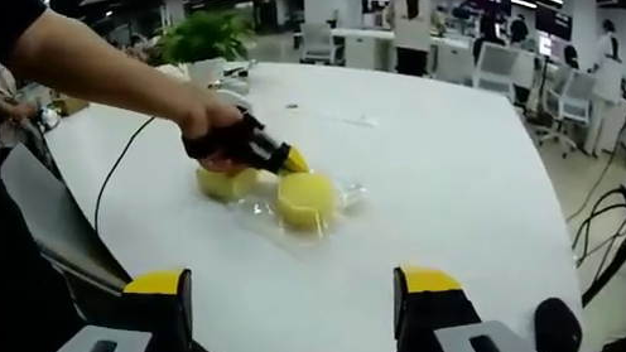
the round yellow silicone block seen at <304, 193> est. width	7.3cm
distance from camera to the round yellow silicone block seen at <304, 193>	35.3cm
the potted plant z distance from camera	87.7cm
